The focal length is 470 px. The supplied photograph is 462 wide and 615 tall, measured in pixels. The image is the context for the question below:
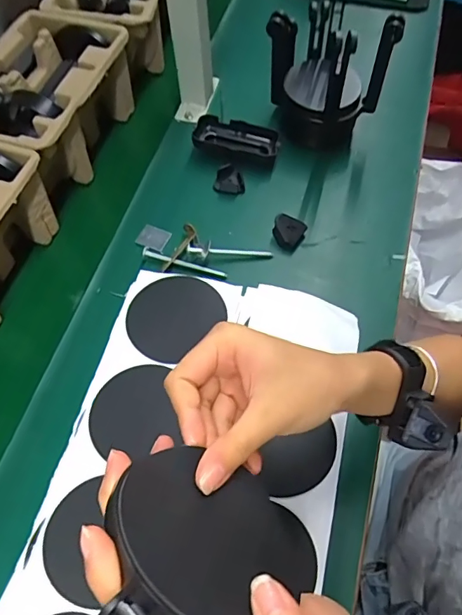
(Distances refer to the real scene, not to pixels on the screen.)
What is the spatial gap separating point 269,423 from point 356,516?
0.226 m

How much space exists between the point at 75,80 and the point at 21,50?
0.106 metres

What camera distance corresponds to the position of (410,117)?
70.0cm

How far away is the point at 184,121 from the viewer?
2.203 ft

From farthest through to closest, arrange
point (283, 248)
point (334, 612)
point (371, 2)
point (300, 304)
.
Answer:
point (371, 2) → point (283, 248) → point (300, 304) → point (334, 612)

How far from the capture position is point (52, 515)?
0.375 meters

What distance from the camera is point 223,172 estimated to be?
61.4 centimetres

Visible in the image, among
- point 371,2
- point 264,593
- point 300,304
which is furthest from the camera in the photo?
point 371,2

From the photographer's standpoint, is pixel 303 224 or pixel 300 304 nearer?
pixel 300 304

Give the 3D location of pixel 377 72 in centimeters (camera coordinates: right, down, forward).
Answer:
(17.2, -27.4, 56.7)

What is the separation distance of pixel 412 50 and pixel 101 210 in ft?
1.550

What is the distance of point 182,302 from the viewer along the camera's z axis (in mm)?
466

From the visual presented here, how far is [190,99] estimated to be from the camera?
2.213ft

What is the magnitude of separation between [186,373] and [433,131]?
51.11 inches

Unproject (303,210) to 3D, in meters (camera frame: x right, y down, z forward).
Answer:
(0.090, -0.120, 0.593)

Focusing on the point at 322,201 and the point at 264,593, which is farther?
the point at 322,201

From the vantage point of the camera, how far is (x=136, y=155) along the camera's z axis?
2.352 ft

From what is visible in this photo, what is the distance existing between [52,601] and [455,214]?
960 mm

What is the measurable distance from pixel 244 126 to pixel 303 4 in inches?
14.43

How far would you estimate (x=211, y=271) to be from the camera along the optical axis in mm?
547

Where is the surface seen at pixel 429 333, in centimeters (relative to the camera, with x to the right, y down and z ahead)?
(35.4, 4.6, 82.4)

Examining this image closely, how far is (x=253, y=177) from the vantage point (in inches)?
24.22

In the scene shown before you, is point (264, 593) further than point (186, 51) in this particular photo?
No
